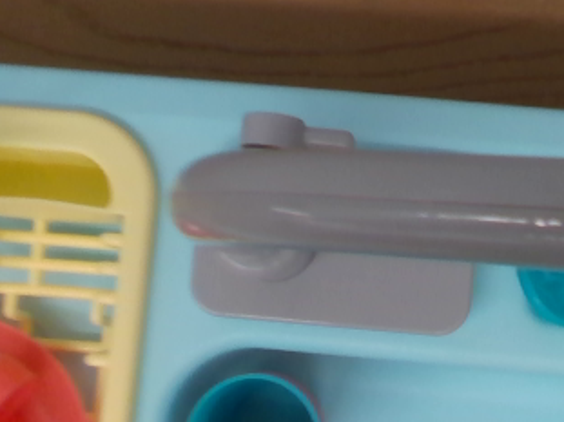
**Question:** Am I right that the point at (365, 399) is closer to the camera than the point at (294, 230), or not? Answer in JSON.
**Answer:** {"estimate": false}

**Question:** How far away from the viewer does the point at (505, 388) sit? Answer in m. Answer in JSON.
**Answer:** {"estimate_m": 0.394}

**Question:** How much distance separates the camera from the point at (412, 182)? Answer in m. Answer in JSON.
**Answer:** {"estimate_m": 0.170}

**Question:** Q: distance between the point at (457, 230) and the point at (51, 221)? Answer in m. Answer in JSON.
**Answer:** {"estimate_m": 0.242}

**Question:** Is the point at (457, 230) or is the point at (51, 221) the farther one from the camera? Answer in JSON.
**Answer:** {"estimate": "point at (51, 221)"}

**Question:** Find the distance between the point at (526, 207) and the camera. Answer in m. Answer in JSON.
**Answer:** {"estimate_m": 0.160}

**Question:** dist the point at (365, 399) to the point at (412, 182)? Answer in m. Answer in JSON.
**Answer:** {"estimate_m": 0.240}

